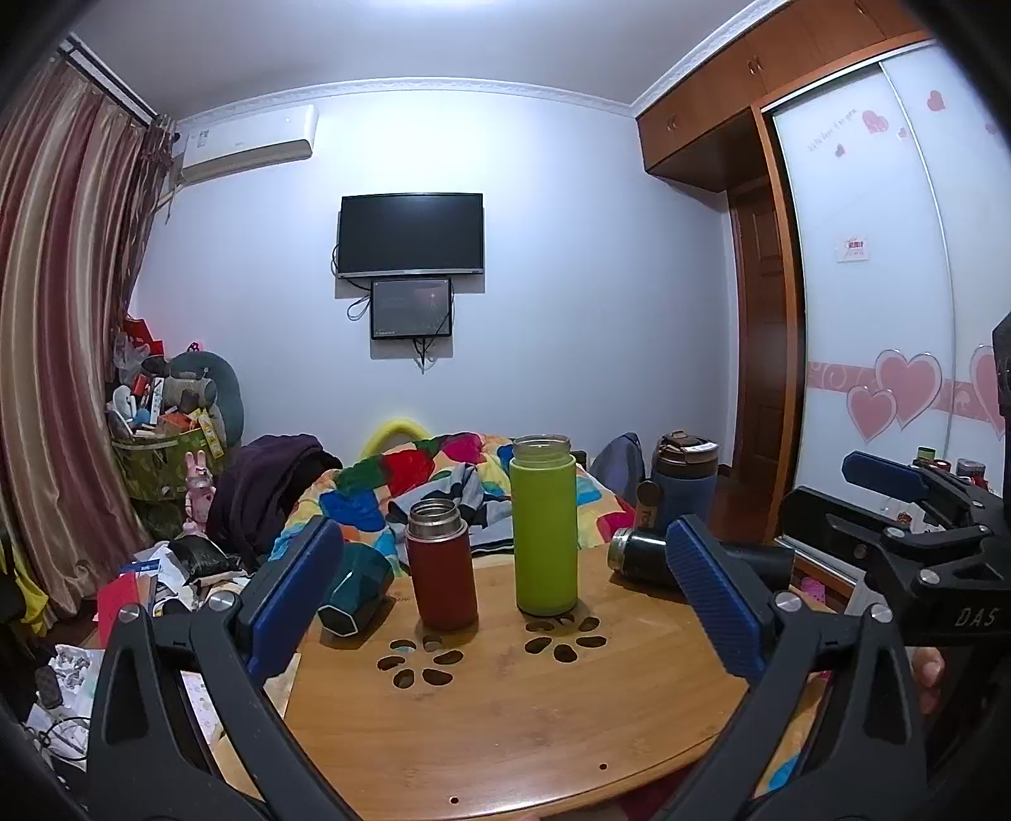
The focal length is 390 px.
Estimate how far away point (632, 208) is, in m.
2.080
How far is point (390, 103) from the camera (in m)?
1.648
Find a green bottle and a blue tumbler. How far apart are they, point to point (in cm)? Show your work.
Green bottle: pixel (542, 468), depth ~ 33.4 cm
Blue tumbler: pixel (686, 460), depth ~ 39.1 cm
Difference across the image ~ 16.6 cm
Depth difference = 39.1 - 33.4 = 5.7 cm
Total distance = sqrt(difference across the image**2 + depth difference**2) = sqrt(16.6**2 + 5.7**2) = 17.6 cm
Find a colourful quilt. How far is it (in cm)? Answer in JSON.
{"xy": [356, 494], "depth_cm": 88.7}
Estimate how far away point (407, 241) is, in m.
1.769
